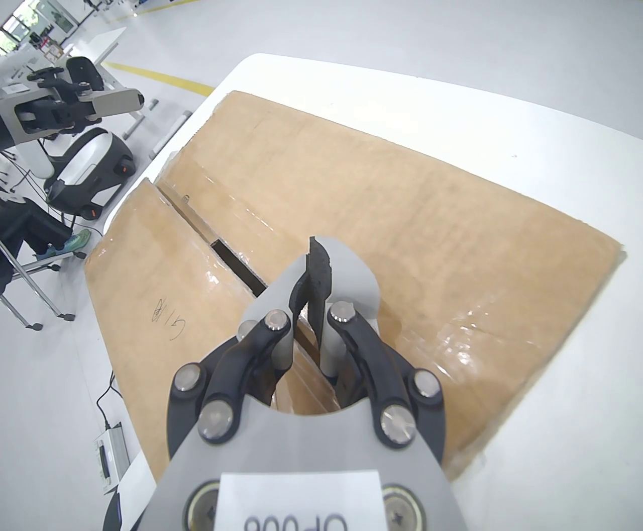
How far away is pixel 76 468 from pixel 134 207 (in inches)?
67.95

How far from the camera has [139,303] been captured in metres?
0.18

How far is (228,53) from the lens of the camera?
6.452 feet

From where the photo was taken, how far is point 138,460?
2.078 feet

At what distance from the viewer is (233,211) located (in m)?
0.17

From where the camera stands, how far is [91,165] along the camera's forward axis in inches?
60.44

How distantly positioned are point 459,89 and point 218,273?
1.325ft

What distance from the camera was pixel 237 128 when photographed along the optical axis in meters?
0.21

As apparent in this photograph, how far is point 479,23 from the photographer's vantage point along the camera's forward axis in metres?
1.12

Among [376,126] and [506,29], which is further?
[506,29]

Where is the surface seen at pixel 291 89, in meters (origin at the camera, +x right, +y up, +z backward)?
(-0.039, 0.338, -0.476)

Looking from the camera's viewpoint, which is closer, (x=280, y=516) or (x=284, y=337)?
(x=280, y=516)

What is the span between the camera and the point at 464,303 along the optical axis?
0.10m

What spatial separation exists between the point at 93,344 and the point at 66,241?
79.7 centimetres

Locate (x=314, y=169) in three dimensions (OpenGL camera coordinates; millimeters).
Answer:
(2, 58, -162)

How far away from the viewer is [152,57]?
2645mm

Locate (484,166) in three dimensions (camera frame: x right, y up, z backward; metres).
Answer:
(0.208, 0.107, -0.275)

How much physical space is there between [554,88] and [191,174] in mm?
1449

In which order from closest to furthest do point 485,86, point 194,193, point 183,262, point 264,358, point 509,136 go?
point 264,358 < point 183,262 < point 194,193 < point 509,136 < point 485,86

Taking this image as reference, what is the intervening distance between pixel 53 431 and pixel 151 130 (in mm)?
2178

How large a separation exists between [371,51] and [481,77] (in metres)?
0.66

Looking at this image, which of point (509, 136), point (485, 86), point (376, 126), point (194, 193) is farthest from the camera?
point (485, 86)

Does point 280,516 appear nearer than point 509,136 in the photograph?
Yes
